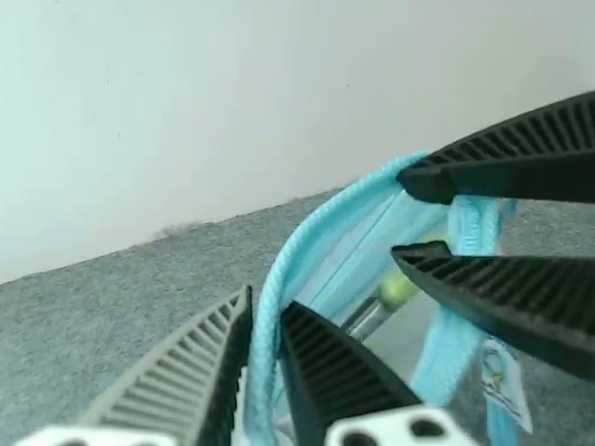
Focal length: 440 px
### If I'm looking through this camera, how far away is the spot at pixel (221,379) (mm)?
The spot at pixel (221,379) sits about 93 millimeters away.

### What's the z-distance of the spot at pixel (234,410) from the camera (mm)?
The spot at pixel (234,410) sits about 96 millimeters away.

### Taking depth into account, what's the distance between the spot at pixel (166,263) and the spot at pixel (7,320) (mm)?
Straight line: 141 millimeters.

### Figure out whether the spot at pixel (539,70) or the spot at pixel (55,136) is nearer the camera.
The spot at pixel (55,136) is closer.

### What is the distance between the camera and the spot at pixel (7,320) (mm)?
That's 386 millimeters.

### Find the distance between the spot at pixel (65,188) and the camera. Use mm.
I'd say 431 millimeters.

### Distance from the spot at pixel (65,188) to the spot at pixel (234,410) (mm)?
approx 403 millimeters

### How far is the spot at pixel (166,263) from where the picture was taken (mm)?
Maybe 440 millimeters.

